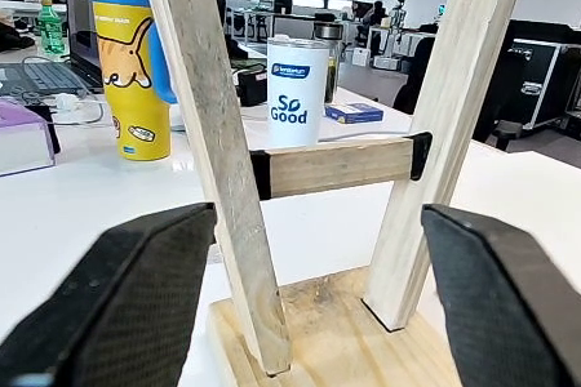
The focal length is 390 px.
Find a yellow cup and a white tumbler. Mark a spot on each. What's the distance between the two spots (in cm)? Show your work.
Yellow cup: at (134, 72), depth ≈ 49.4 cm
White tumbler: at (298, 62), depth ≈ 51.0 cm
Difference in the image plane ≈ 20.7 cm
Depth difference = 51.0 - 49.4 = 1.6 cm
Total distance = √(difference in the image plane² + depth difference²) = √(20.7² + 1.6²) = 20.8 cm
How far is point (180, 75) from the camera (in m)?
0.158
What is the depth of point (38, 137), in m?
0.477
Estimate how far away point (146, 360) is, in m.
0.066
